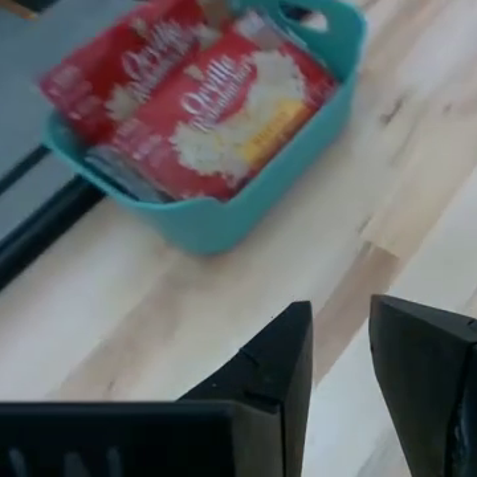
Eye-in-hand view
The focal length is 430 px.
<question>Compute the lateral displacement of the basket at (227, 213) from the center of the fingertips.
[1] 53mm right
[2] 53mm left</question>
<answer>2</answer>
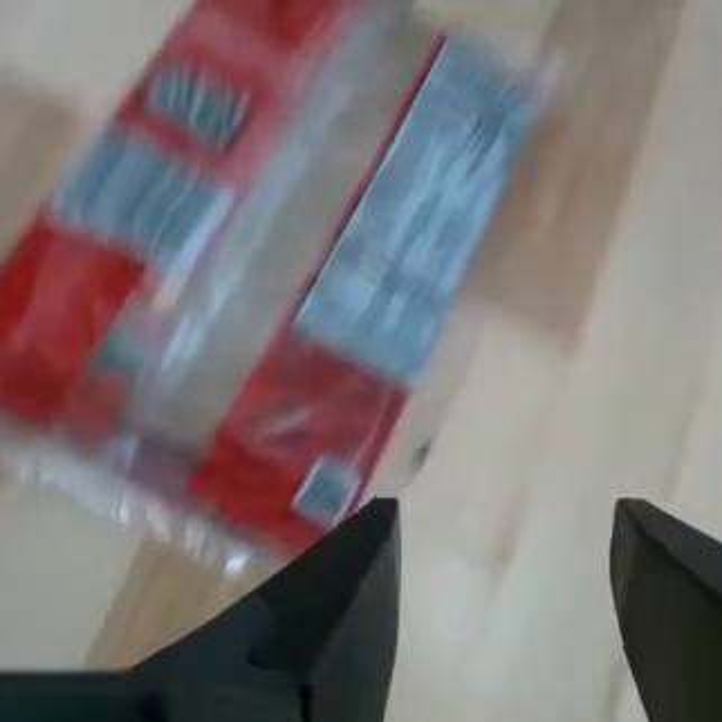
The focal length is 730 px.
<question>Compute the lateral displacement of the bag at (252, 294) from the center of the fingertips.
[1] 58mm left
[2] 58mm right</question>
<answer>1</answer>
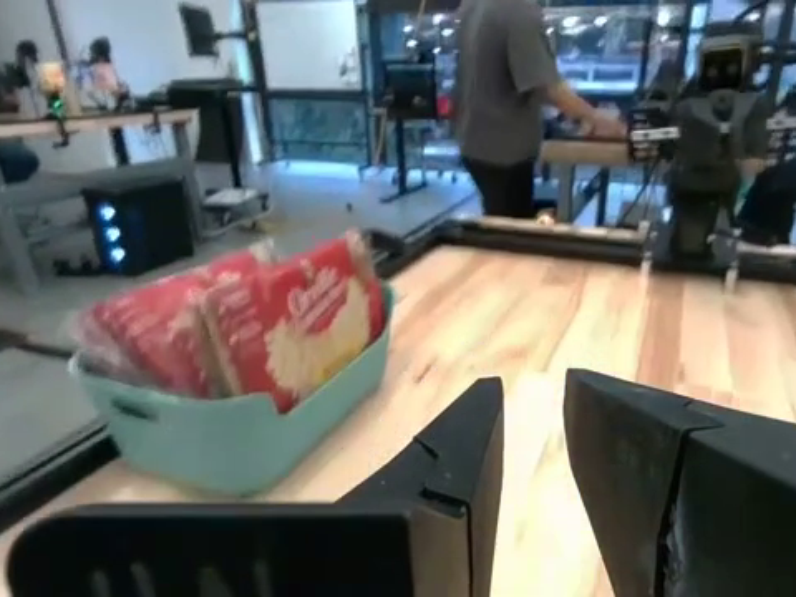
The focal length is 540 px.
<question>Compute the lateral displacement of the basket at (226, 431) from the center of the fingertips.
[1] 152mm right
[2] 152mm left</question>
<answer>2</answer>
